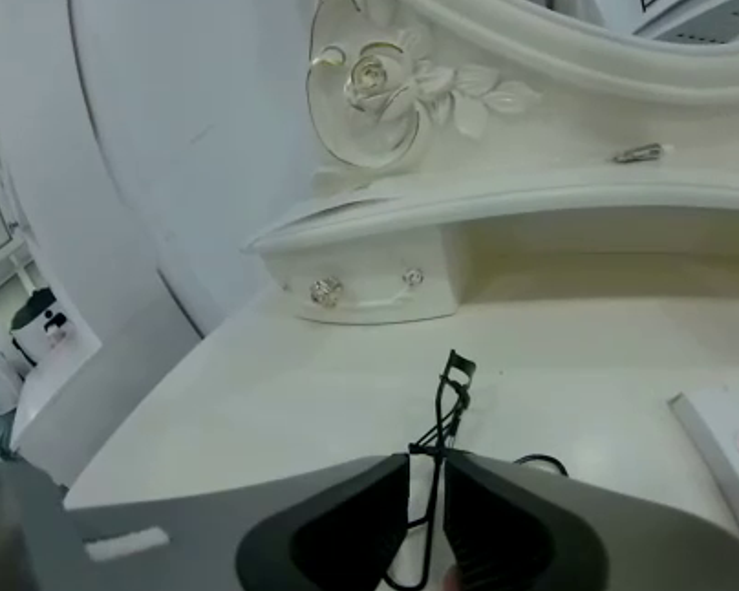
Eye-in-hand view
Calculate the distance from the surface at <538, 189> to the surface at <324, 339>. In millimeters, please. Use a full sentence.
The Euclidean distance from the surface at <538, 189> to the surface at <324, 339> measures 193 mm.
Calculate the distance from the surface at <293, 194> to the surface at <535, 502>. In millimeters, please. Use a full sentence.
The Euclidean distance from the surface at <293, 194> to the surface at <535, 502> measures 417 mm.
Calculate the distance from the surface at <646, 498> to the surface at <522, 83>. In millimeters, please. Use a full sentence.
The Euclidean distance from the surface at <646, 498> to the surface at <522, 83> measures 283 mm.
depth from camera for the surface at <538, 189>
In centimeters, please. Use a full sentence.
Measured from the camera, the surface at <538, 189> is 12.2 cm away.
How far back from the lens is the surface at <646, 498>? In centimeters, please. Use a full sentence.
The distance from the camera to the surface at <646, 498> is 5.6 cm.
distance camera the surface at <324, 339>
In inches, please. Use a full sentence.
In camera coordinates, the surface at <324, 339> has a depth of 9.3 in.
